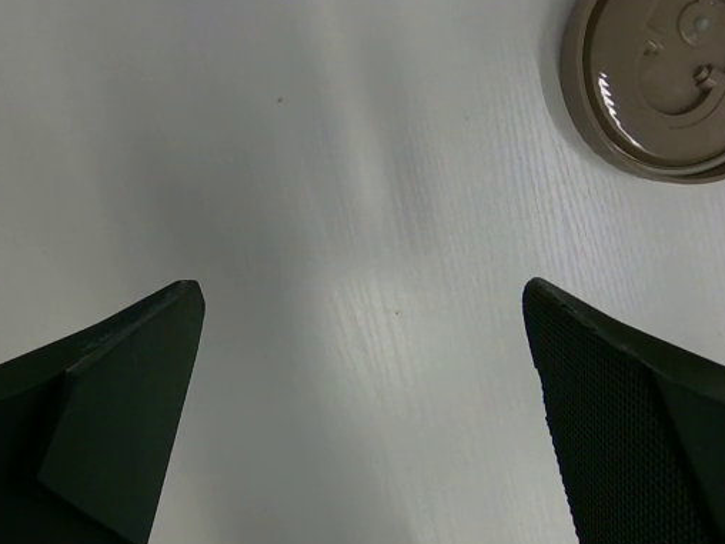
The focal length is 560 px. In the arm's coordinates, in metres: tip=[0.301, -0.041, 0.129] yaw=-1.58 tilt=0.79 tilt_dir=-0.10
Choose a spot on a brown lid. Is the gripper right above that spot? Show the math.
Brown lid: pixel (684, 39)
Spot straight below the gripper: (340, 243)
Error right in the image ≈ 0.160 m
Error up in the image ≈ 0.093 m
Image right, in the arm's axes = (cos(yaw), sin(yaw)) = (cos(-1.58), sin(-1.58)) = (-0.009, -1.000)
Image up, in the arm's axes = (-sin(yaw), cos(yaw)) = (1.000, -0.009)
Move = error right × image right + error up × image up = 0.160 × (-0.009, -1.000) + 0.093 × (1.000, -0.009) = (0.092, -0.161) m
Target = tip + move = (0.301, -0.041) + (0.092, -0.161) = (0.393, -0.202) m
Length of the move = √(0.092² + (-0.161)²) = 0.185 m
Lined up (within 0.02 m)? 0.185 ≥ 0.02, so no
